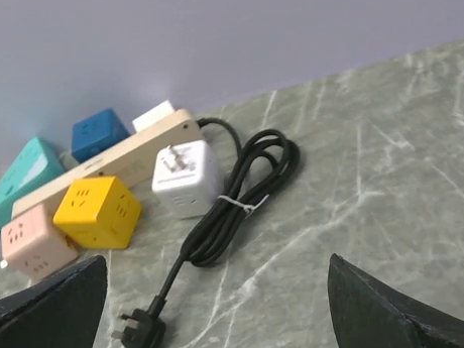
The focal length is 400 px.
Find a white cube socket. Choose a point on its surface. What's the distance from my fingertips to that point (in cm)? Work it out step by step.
Where the fingertips would meet: at (214, 267), depth ≈ 14.9 cm
White cube socket: at (184, 178), depth ≈ 38.4 cm
Forward = object depth − fingertip depth = 38.4 − 14.9 = 23.5 cm
Right of the fingertips ≈ -3.7 cm
Down from the fingertips ≈ -5.7 cm
Total distance = √(forward² + right² + down²) = √(23.5² + (-3.7)² + (-5.7)²) = 24.5 cm
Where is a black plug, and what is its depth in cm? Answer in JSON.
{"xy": [141, 336], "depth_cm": 33.5}
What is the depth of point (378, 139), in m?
0.405
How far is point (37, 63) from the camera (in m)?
0.488
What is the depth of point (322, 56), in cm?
47.5
